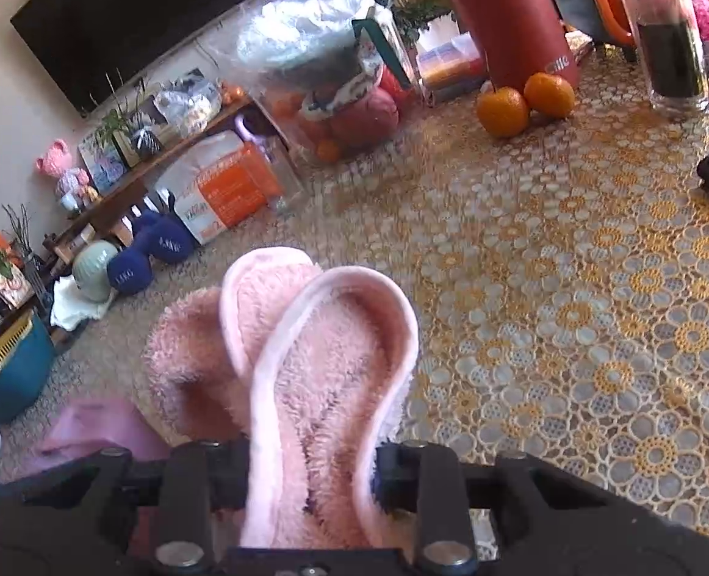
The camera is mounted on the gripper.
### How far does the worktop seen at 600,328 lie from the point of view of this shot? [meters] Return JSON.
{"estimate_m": 0.208}

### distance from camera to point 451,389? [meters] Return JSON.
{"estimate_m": 0.229}

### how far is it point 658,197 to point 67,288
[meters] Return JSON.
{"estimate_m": 0.749}

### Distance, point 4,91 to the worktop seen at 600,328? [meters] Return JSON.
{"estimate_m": 2.460}

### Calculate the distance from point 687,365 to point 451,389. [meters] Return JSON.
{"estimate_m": 0.123}

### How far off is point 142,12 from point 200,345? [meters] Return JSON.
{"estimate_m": 1.964}

